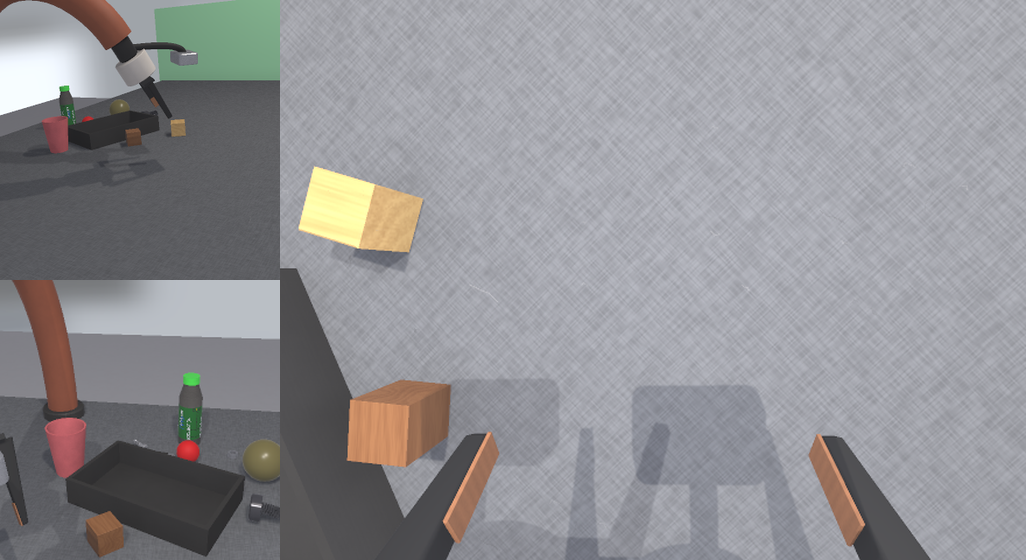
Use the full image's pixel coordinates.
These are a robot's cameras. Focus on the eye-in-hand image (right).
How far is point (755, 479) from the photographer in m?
0.21

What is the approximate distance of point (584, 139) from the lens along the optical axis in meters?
0.21

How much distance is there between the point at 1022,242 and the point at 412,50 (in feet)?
1.32

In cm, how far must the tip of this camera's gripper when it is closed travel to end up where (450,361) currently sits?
18.2

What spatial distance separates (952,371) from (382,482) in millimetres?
376

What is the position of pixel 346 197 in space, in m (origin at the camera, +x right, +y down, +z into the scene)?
(-0.171, -0.046, 0.179)

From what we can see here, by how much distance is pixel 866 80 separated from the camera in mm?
197

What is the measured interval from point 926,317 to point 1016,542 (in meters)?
0.15

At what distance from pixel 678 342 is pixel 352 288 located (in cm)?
22.3

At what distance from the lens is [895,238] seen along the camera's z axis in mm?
198

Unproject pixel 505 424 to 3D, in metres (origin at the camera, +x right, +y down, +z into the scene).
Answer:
(-0.099, 0.096, 0.216)

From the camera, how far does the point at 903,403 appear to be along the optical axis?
200mm

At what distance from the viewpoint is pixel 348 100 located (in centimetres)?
21.6

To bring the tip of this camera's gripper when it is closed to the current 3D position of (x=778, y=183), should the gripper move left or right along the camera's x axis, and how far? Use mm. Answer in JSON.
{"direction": "right", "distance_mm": 79}

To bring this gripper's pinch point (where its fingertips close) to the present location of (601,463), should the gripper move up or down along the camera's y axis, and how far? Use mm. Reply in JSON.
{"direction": "down", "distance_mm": 71}

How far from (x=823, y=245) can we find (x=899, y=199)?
53 mm

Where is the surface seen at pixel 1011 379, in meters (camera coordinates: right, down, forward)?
(0.218, 0.061, 0.196)

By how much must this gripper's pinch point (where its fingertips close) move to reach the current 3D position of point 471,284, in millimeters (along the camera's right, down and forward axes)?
(-121, -46, 118)

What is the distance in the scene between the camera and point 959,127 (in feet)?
0.64

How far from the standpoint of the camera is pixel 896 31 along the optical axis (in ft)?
0.64

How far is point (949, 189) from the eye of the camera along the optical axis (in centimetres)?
19.6

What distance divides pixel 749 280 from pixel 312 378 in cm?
28.3
